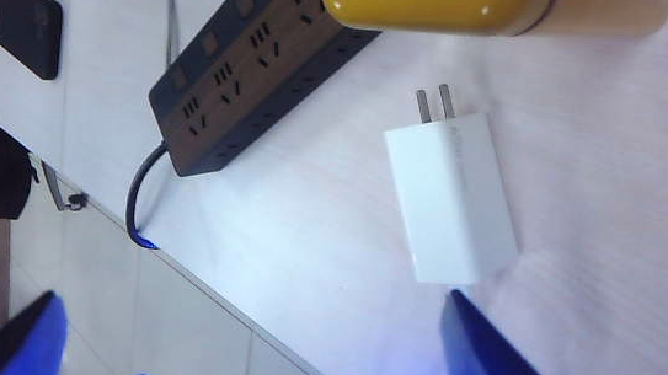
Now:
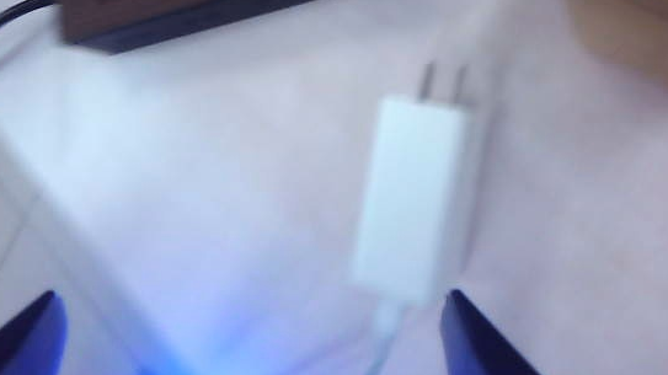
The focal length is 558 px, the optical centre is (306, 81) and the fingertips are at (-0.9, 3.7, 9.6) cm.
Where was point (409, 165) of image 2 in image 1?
[418, 177]
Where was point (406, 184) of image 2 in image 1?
[422, 193]
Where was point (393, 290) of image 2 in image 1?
[451, 282]
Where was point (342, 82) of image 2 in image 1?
[374, 129]
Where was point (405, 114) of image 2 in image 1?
[402, 139]
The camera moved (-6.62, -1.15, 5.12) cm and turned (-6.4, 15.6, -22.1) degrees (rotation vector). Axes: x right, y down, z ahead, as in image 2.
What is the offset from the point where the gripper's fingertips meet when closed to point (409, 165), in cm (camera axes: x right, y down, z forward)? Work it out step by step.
Match in image 1: (418, 177)
Lens distortion: small
Without the rotation = (418, 177) rotated by (6.4, -15.6, 22.1) degrees = (236, 120)
Parallax in x = 236 - 409 = -173 px
Pixels from centre = 236 - 306 = -70 px
Depth = (focal length × move right - pixels from centre × move ahead) / parallax = (558 × (-6.62) - (-70) × 5.12) / (-173) = (-3693.96 - (-358.4)) / (-173) = -3335.56 / (-173) = 19.3 cm
Right of the camera = (x - centre x) × depth / focal length = (409 - 306) × 19.3 / 558 = 3.6 cm
Down from the camera = (y - centre y) × depth / focal length = (165 - 81) × 19.3 / 558 = 2.9 cm
From the fingertips = (right, down, depth) - fingertips = (3.6, 2.9, 19.3) - (-0.9, 3.7, 9.6) = (4.5, -0.8, 9.7) cm
Would closing now pinch that exact spot? no
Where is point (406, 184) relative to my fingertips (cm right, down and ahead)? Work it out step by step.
Match in image 1: (422, 193)
Lens distortion: small
Without the rotation = (422, 193) rotated by (6.4, -15.6, 22.1) degrees = (234, 135)
Parallax in x = 234 - 406 = -172 px
Pixels from centre = 234 - 306 = -72 px
Depth = (focal length × move right - pixels from centre × move ahead) / parallax = (558 × (-6.62) - (-72) × 5.12) / (-172) = (-3693.96 - (-368.64)) / (-172) = -3325.32 / (-172) = 19.3 cm
Right of the camera = (x - centre x) × depth / focal length = (406 - 306) × 19.3 / 558 = 3.5 cm
Down from the camera = (y - centre y) × depth / focal length = (184 - 81) × 19.3 / 558 = 3.6 cm
From the fingertips = (right, down, depth) - fingertips = (3.5, 3.6, 19.3) - (-0.9, 3.7, 9.6) = (4.4, -0.1, 9.7) cm
Would closing now pinch that exact spot? no
